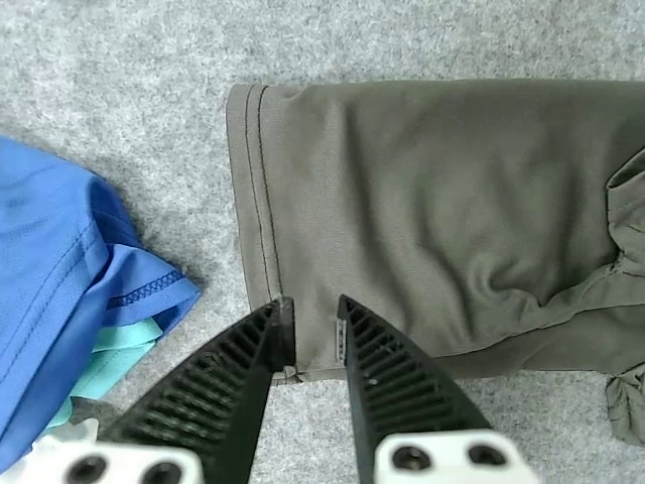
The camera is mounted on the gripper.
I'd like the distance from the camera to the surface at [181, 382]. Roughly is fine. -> 9 centimeters
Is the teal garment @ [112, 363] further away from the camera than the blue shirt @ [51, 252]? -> yes
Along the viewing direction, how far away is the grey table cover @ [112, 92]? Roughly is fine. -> 24 centimeters
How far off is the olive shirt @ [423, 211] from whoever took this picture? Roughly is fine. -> 25 centimeters
